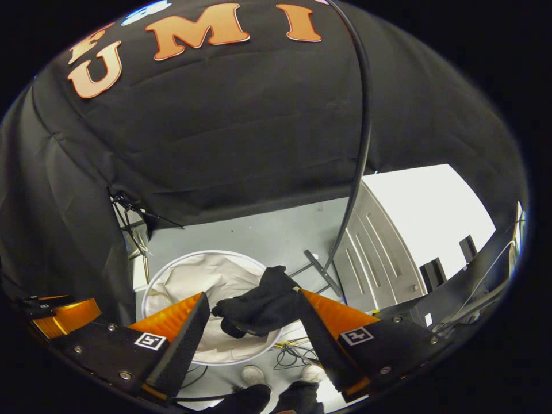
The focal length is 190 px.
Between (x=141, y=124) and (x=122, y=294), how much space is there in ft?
3.367

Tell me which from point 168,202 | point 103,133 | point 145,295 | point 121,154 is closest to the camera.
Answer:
point 145,295

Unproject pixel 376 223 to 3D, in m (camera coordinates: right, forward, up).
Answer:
(0.308, 0.496, -0.053)

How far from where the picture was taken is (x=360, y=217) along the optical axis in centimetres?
59.3

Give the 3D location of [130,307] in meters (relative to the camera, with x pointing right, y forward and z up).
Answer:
(-0.802, 0.646, -0.662)

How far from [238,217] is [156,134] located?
0.738 meters

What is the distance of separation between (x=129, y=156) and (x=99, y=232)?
0.506 meters

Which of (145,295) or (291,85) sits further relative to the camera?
(291,85)

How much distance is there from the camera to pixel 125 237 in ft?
2.864

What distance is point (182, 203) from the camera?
100.0cm

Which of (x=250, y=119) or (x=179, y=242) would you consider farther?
(x=179, y=242)

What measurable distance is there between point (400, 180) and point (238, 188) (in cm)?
81.1

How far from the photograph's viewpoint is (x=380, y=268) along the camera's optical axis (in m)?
0.487

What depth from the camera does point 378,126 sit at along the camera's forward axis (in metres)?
0.882

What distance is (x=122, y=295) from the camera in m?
0.639

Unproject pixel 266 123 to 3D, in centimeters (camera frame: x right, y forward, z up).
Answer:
(-3.0, 75.6, 42.6)

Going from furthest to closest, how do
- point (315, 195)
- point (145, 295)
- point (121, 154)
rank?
1. point (315, 195)
2. point (121, 154)
3. point (145, 295)

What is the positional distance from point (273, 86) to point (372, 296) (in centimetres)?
100.3

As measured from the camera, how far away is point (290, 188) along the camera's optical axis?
43.34 inches

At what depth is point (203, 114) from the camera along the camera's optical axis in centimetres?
64.1

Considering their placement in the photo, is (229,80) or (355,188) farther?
(229,80)

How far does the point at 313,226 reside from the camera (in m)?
1.065

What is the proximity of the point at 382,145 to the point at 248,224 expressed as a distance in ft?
3.477
